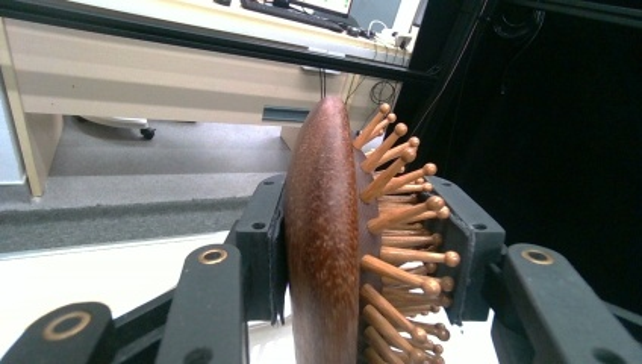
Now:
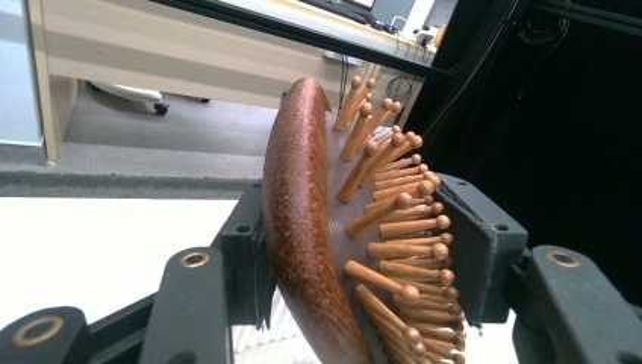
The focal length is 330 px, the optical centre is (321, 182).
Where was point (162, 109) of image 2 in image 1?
[149, 134]
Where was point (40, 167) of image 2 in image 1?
[24, 205]
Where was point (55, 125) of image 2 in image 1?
[36, 161]
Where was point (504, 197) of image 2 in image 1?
[497, 195]
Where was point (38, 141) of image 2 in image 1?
[20, 179]
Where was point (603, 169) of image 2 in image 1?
[592, 159]
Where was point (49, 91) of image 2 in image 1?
[26, 129]
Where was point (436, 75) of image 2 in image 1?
[415, 77]
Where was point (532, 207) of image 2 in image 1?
[525, 203]
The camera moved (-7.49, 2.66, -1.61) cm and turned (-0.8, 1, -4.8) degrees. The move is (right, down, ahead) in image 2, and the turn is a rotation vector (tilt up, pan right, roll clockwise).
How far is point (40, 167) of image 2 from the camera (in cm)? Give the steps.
In image 1: (24, 205)
Lens distortion: small
With the camera's turn undone = (24, 205) rotated by (0.8, -1, 4.8) degrees = (13, 175)
Shift in x = 13 − 40 = -27 px
Pixels from centre = 13 − 321 = -308 px
Depth = (focal length × move right − pixels from centre × move ahead) / shift = (330 × (-7.49) − (-308) × (-1.61)) / (-27) = (-2471.7 − 495.88) / (-27) = -2967.58 / (-27) = 109.9 cm
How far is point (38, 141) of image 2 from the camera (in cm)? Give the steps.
In image 1: (20, 179)
Lens distortion: small
With the camera's turn undone = (20, 179) rotated by (0.8, -1, 4.8) degrees = (11, 148)
Shift in x = 11 − 38 = -27 px
Pixels from centre = 11 − 321 = -310 px
Depth = (focal length × move right − pixels from centre × move ahead) / shift = (330 × (-7.49) − (-310) × (-1.61)) / (-27) = (-2471.7 − 499.1) / (-27) = -2970.8 / (-27) = 110.0 cm
